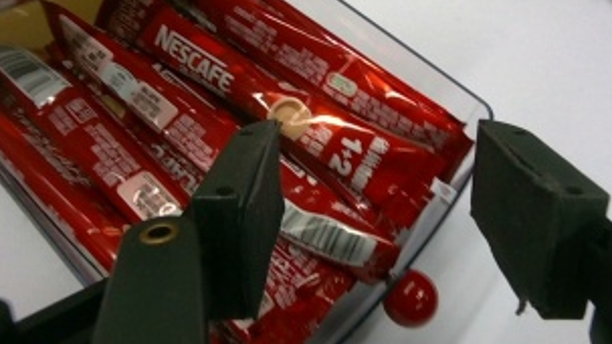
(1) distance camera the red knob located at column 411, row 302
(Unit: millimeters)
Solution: 131mm
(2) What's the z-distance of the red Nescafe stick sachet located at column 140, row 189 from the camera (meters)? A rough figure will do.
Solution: 0.13m
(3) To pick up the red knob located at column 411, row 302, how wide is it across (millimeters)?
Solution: 16mm
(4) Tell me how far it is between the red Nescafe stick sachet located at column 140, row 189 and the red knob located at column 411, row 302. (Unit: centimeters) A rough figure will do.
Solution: 9cm
